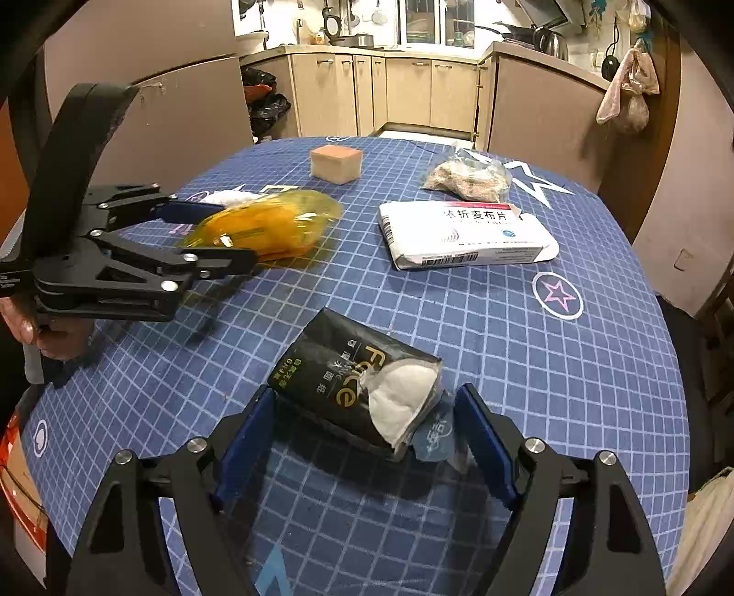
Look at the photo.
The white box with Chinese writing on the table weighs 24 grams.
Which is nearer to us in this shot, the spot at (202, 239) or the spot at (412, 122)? spot at (202, 239)
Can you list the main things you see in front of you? I see a black tissue pack, a white box with Chinese writing, a crinkly yellow package, a small orange-pink block and a clear plastic bag on a table, with kitchen cabinets behind.
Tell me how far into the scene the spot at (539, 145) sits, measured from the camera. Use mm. 766
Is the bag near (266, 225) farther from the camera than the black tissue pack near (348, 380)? yes
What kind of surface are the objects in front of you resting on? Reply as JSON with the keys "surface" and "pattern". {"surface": "table with a blue cloth", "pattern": "white grid lines with stars"}
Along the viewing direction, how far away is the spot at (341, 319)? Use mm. 115
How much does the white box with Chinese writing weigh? The white box with Chinese writing weighs 24 grams.
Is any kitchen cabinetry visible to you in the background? Yes, there are light-coloured kitchen cabinets in the background.
